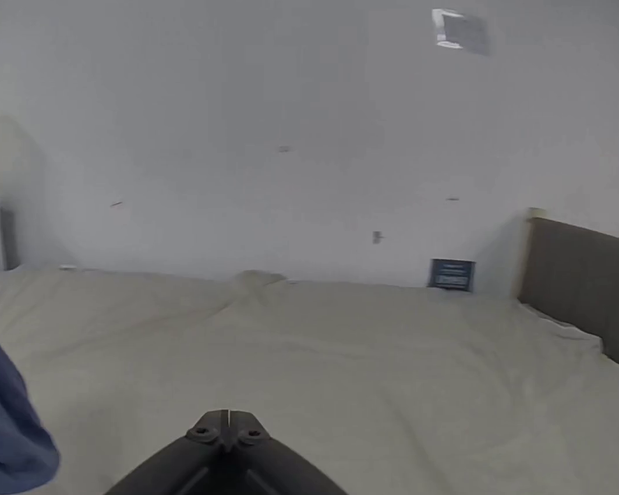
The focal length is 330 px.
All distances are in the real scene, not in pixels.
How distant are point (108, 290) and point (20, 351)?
0.41 meters

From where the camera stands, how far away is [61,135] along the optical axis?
106.6 centimetres

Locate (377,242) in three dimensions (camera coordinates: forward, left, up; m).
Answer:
(1.166, -0.240, 0.019)

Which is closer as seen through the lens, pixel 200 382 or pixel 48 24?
pixel 200 382

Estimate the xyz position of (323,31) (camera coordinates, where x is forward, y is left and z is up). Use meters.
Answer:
(1.024, -0.090, 0.757)

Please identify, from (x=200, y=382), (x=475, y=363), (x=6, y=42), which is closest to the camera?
(x=200, y=382)

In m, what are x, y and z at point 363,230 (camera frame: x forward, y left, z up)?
(1.158, -0.188, 0.060)

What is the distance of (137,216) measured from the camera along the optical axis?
113.6cm

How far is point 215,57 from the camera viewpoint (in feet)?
3.40

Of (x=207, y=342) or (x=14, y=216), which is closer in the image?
(x=207, y=342)

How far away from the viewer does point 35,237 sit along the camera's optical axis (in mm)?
1147

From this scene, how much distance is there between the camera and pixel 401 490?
1.101 feet

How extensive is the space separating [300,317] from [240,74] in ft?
2.76

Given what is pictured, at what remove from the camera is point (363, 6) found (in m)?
1.00

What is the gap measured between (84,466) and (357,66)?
1.27 m

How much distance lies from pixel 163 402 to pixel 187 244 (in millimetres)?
798

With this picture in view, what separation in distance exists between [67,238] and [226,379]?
1.12 metres

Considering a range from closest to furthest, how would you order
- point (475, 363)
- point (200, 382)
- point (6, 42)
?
1. point (200, 382)
2. point (475, 363)
3. point (6, 42)

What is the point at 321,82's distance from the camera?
1.06 metres

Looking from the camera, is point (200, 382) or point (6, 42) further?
point (6, 42)

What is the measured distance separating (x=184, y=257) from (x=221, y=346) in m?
0.63

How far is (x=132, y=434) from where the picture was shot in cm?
35.5

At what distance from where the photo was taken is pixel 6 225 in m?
1.13
